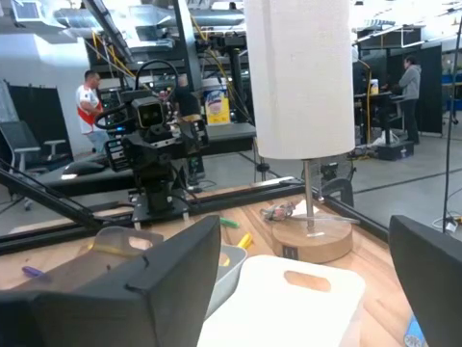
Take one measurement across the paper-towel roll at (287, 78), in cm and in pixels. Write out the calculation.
Real span ≈ 13.8 cm
Edge pixels: (252, 80), (352, 76)
Apparent span = √((352 - 252)² + (80 - 76)²) = 100 px
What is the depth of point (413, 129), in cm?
487.3
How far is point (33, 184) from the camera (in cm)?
66.0
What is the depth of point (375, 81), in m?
5.00
